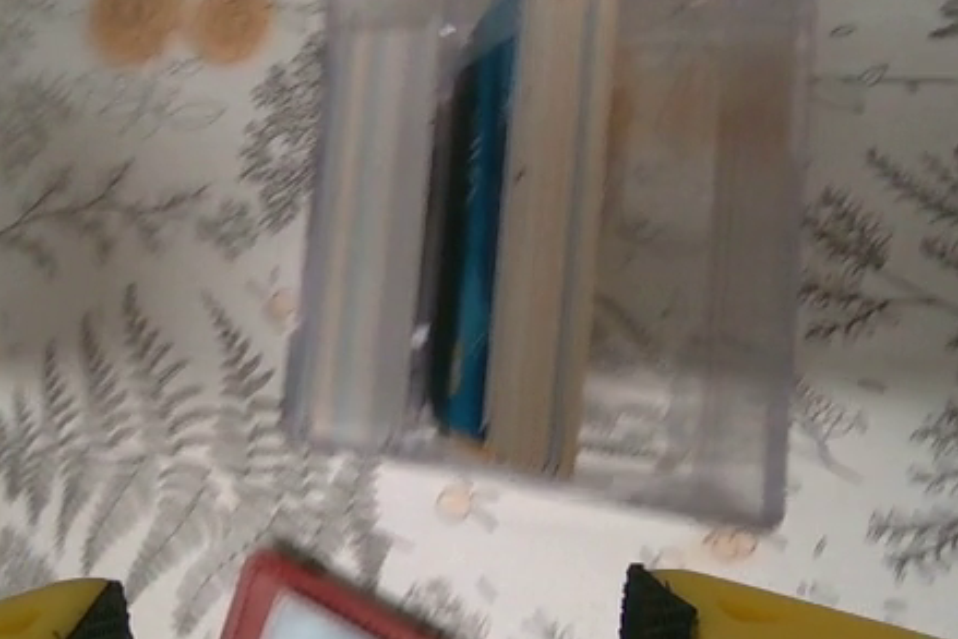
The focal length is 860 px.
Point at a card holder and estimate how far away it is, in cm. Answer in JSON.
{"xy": [551, 269], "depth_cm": 14.3}
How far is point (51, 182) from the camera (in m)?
0.288
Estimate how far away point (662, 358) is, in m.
0.196
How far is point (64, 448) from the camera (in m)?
0.272
